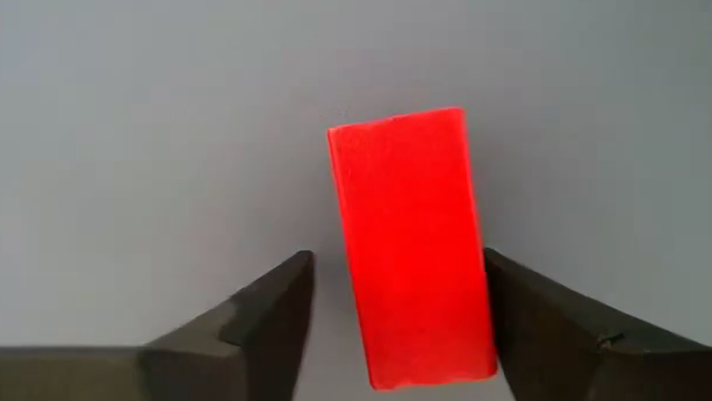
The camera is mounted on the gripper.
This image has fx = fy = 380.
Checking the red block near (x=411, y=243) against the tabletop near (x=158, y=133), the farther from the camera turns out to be the tabletop.
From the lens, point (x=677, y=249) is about 11 centimetres away.
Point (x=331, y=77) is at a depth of 11 centimetres.
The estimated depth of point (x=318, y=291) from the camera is 12 centimetres.
